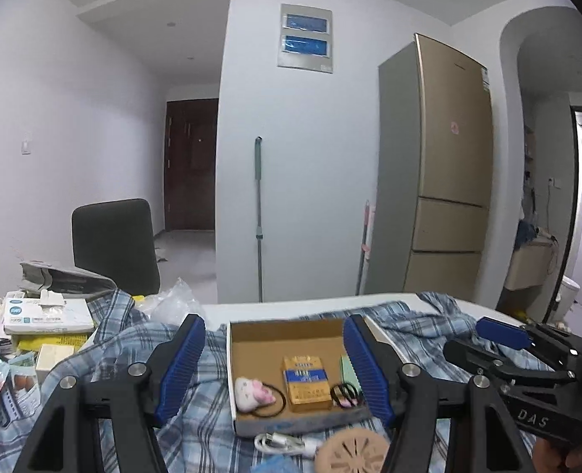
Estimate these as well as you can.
distance from camera to pixel x=326, y=72 = 1.3 m
pixel x=225, y=94–pixel x=454, y=284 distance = 1.6 m
line length pixel x=215, y=469 to pixel x=297, y=255 = 1.4 m
point-to-point distance pixel x=172, y=109–pixel x=221, y=325 = 4.2 m
pixel x=454, y=284 camera distance = 1.2 m
